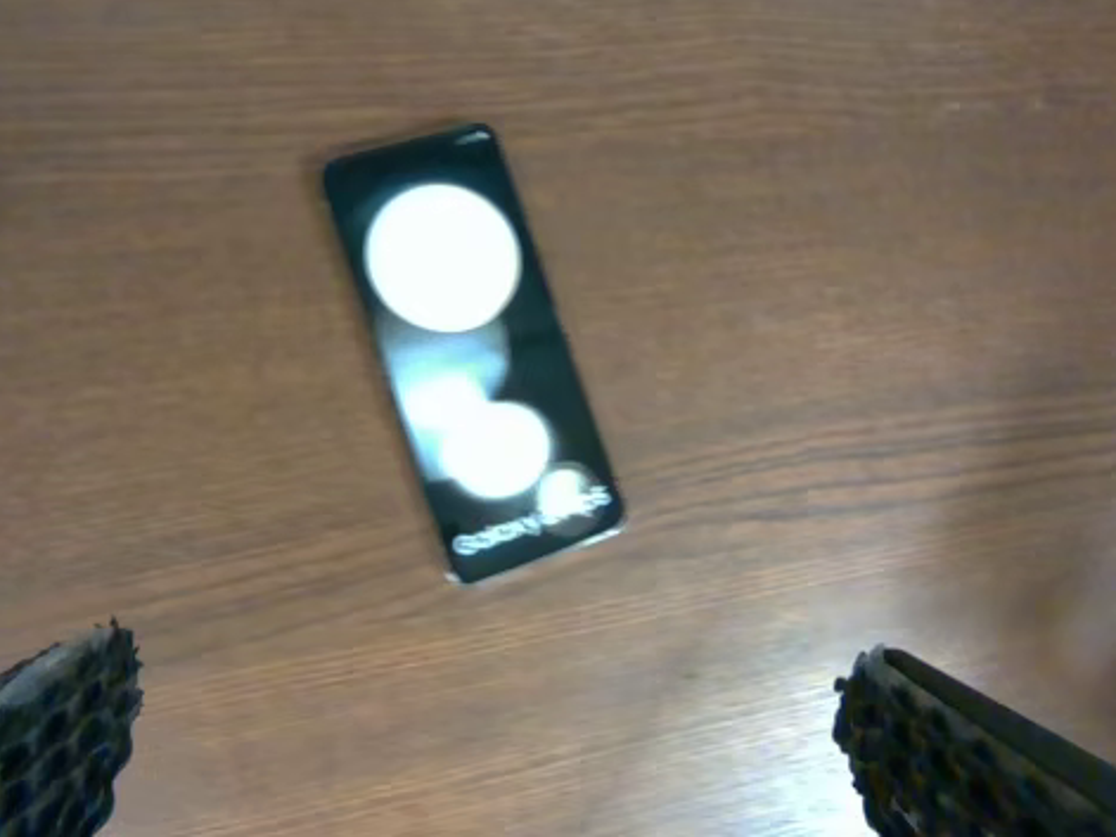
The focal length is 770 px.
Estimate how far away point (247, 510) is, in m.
0.270
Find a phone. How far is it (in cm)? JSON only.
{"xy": [491, 406], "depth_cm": 28.5}
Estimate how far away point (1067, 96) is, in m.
0.358
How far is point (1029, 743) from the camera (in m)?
0.069
